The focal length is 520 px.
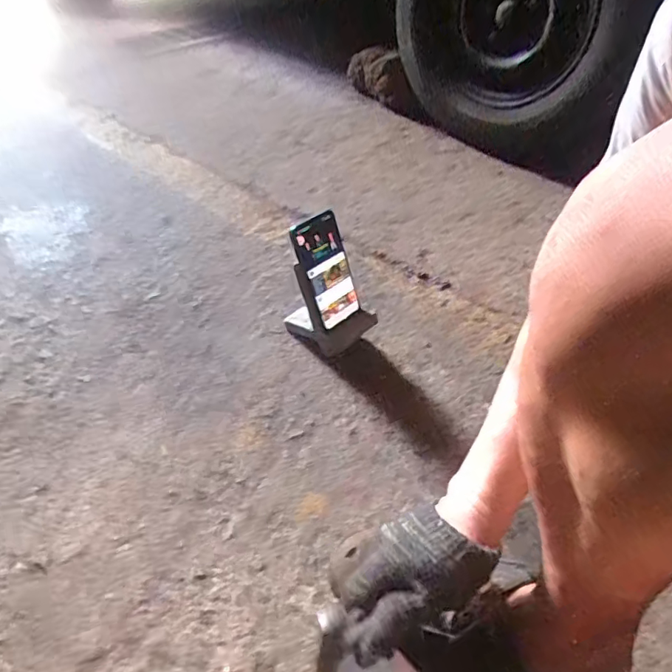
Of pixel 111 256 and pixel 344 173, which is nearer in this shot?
pixel 111 256

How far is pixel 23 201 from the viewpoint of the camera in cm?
102.8

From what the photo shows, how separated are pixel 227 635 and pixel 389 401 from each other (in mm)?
359

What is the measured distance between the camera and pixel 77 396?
71.6 cm

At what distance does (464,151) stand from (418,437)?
1.081 meters

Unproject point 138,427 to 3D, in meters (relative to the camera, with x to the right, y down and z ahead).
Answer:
(-0.261, 0.122, 0.687)

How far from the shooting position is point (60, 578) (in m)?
0.547

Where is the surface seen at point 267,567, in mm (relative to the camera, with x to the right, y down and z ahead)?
(-75, 255, 572)

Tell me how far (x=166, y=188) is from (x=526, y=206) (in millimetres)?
848

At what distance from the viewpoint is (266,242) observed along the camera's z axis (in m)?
1.032

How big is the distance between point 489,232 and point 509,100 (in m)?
0.386

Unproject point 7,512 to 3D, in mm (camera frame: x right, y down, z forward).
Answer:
(-375, 201, 592)

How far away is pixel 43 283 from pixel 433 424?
0.680 metres

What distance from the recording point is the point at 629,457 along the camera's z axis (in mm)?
232

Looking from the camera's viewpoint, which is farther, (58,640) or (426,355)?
(426,355)

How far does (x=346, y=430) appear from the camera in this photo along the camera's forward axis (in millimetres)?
707

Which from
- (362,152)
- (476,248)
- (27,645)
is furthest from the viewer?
(362,152)

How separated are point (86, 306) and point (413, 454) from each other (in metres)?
0.572

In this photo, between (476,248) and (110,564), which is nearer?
(110,564)

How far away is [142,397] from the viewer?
0.722 meters

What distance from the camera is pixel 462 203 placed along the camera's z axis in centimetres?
129.6

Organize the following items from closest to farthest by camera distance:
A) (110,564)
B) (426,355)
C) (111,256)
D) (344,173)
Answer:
(110,564)
(426,355)
(111,256)
(344,173)

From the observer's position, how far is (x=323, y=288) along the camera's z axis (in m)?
0.745
